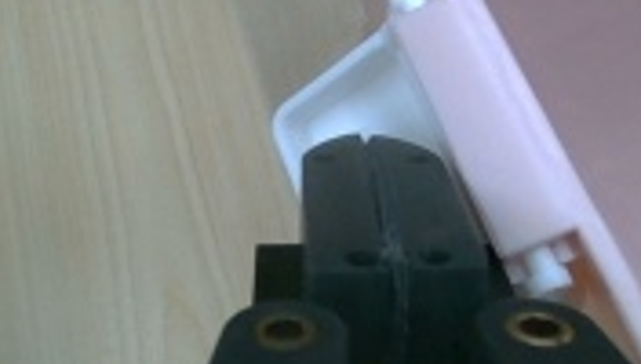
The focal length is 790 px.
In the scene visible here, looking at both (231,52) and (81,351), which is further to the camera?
(231,52)

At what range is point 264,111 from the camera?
0.783 feet

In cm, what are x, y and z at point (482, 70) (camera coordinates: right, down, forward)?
(2.0, -1.4, 9.9)

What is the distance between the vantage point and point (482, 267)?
82 millimetres

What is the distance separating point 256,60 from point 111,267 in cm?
7.7

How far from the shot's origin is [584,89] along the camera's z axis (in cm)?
22.3

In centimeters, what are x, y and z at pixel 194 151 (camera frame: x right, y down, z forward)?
(-3.8, -0.9, 23.8)

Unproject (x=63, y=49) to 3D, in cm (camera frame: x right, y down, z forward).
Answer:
(-8.5, -4.4, 25.8)

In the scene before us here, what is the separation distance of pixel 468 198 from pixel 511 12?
15.1cm

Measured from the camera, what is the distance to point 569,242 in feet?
0.300

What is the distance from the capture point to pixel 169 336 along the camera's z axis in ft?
0.725

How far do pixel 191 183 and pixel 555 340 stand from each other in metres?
0.173

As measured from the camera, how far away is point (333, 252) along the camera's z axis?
0.085 m

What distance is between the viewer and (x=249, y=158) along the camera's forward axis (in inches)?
9.23

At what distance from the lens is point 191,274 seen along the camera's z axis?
0.741 ft

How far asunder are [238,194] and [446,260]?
0.152 metres

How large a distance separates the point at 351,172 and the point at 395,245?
0.069 feet

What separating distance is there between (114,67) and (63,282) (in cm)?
7.0

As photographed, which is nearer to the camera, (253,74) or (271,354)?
(271,354)

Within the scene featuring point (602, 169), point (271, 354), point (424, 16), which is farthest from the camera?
point (602, 169)

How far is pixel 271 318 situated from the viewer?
75mm

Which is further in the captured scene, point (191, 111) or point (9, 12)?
point (9, 12)

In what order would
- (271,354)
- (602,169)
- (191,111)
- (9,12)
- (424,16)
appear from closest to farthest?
(271,354), (424,16), (602,169), (191,111), (9,12)
